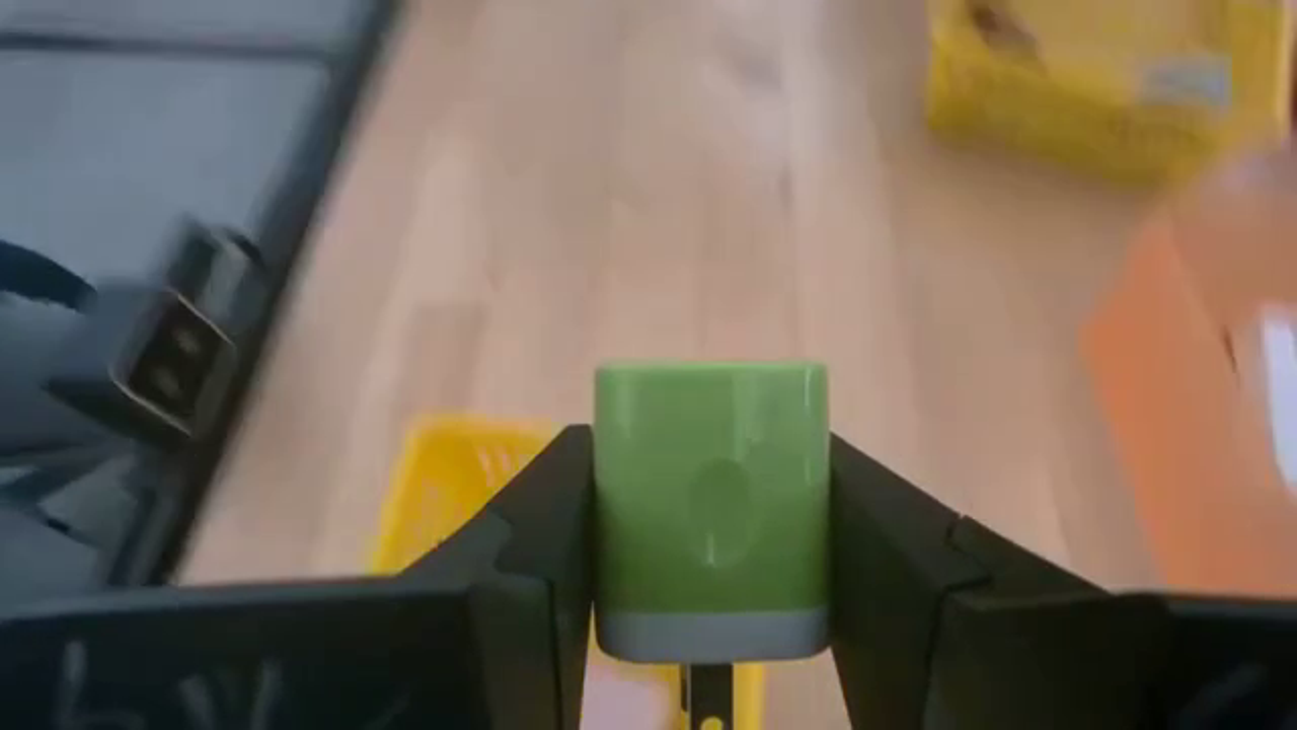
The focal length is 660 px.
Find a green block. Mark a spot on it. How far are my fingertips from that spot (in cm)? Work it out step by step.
Where the fingertips would meet: at (711, 477), depth ≈ 10.9 cm
Green block: at (708, 505), depth ≈ 7.7 cm
Forward = object depth - fingertip depth = 7.7 - 10.9 = -3.2 cm
Right of the fingertips ≈ -0.3 cm
Down from the fingertips ≈ -0.2 cm
Total distance = √(forward² + right² + down²) = √((-3.2)² + (-0.3)² + (-0.2)²) = 3.2 cm
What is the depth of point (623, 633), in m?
0.08
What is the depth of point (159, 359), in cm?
23.6
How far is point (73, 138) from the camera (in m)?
1.33
